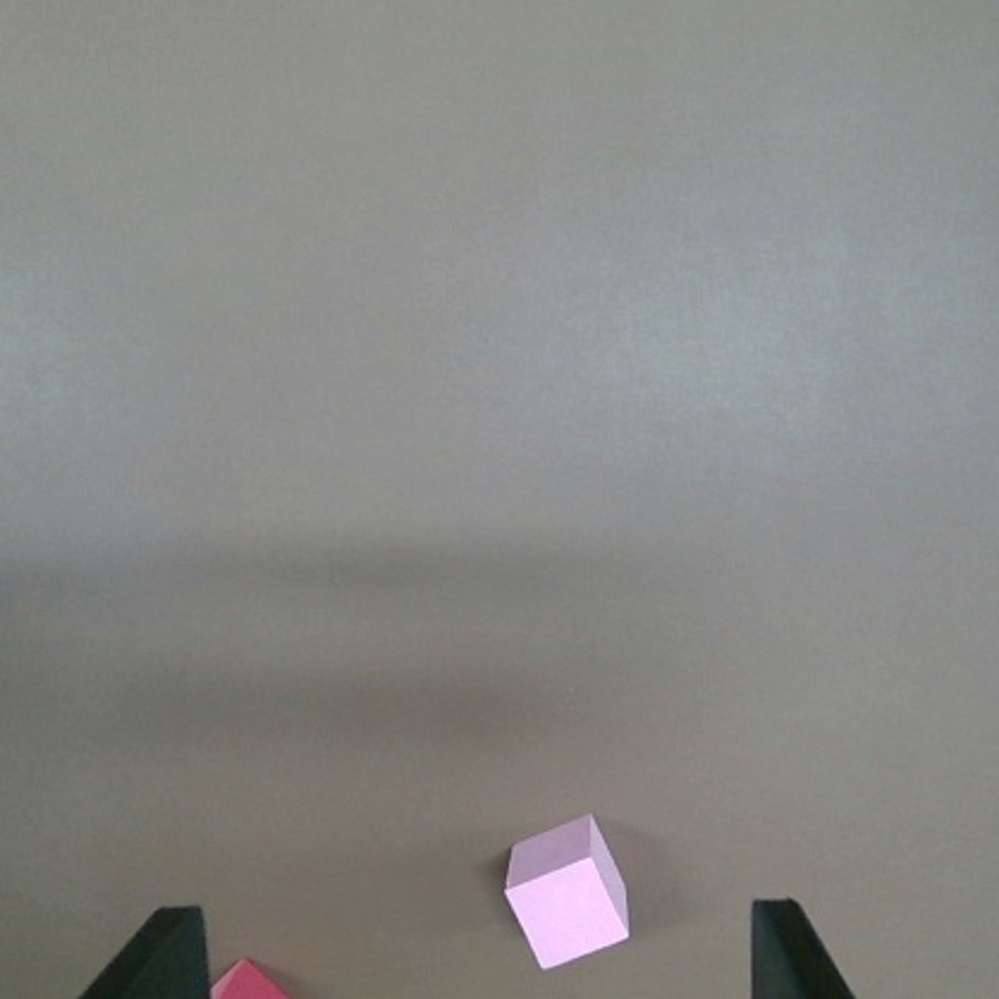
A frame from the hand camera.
The lateral offset of the pink cube @ (567, 895) from the gripper fingertips is 29 mm to the right.
The approach depth from the fingertips to the pink cube @ (567, 895) is about 390 mm.
